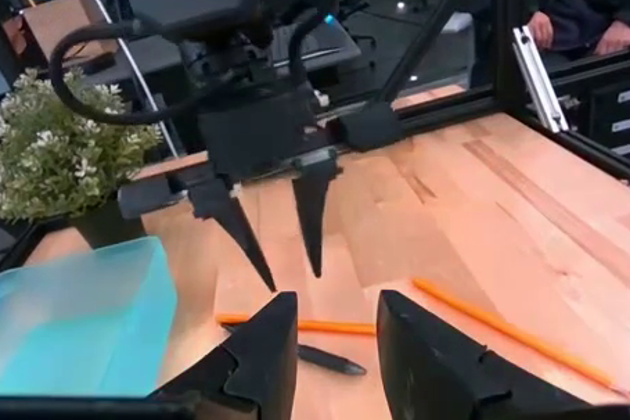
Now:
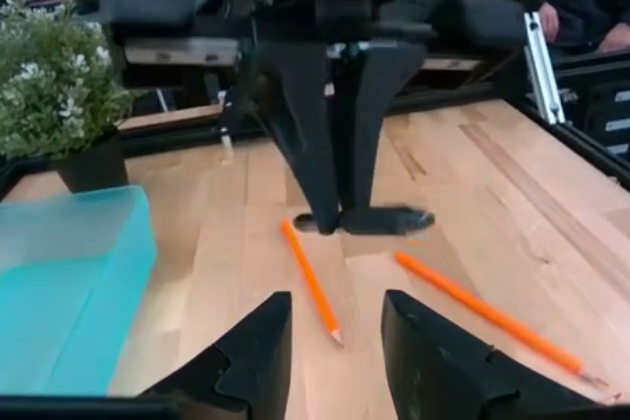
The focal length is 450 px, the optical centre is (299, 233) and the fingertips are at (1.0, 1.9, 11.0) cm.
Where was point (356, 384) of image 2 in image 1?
[379, 411]
